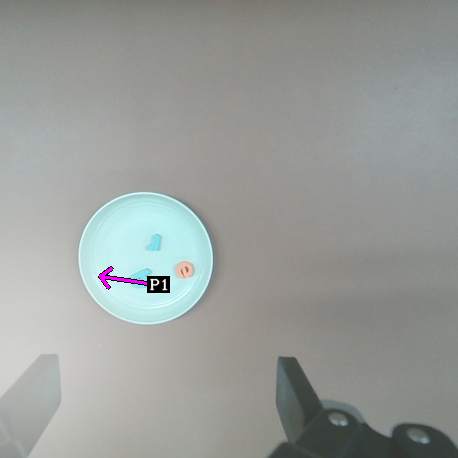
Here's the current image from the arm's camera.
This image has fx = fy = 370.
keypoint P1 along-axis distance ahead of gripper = 398 millimeters
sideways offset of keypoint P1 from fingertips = 131 millimeters to the left
